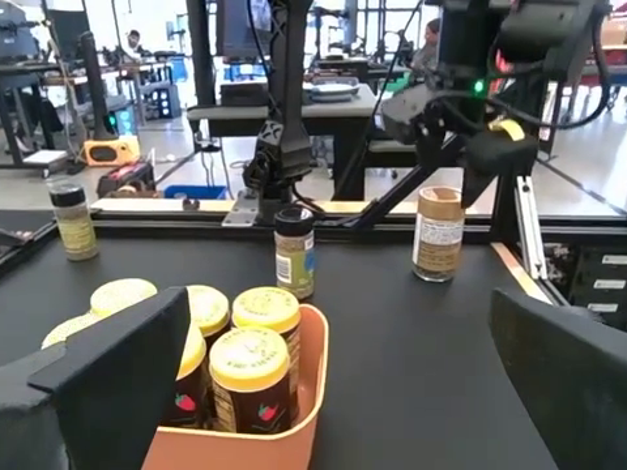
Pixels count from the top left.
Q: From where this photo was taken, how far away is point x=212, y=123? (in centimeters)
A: Around 101.0 centimeters
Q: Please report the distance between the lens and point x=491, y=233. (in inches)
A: Around 25.9 inches
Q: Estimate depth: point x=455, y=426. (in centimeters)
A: Around 34.5 centimeters
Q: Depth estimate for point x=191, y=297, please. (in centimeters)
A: Around 32.3 centimeters
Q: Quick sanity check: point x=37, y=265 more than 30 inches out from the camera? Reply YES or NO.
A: NO
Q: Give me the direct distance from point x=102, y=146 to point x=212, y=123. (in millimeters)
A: Around 3499 millimeters
